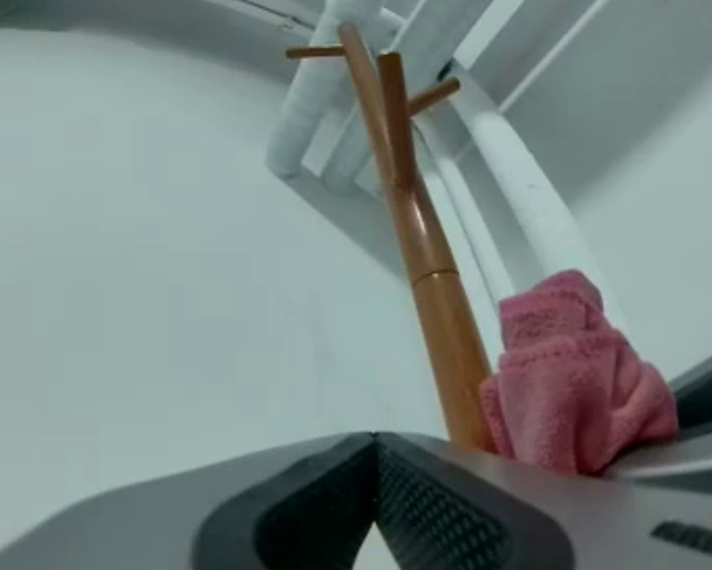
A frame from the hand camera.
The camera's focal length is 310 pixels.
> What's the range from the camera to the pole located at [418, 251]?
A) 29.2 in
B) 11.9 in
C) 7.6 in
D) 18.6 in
C
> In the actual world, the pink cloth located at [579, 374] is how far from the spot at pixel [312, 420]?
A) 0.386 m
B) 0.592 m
B
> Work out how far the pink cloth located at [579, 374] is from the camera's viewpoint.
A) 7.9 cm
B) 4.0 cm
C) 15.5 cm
A
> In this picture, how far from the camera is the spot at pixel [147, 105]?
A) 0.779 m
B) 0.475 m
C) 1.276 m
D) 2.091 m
A
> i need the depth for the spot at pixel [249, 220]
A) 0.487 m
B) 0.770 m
B
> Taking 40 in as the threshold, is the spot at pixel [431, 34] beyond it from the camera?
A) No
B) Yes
A
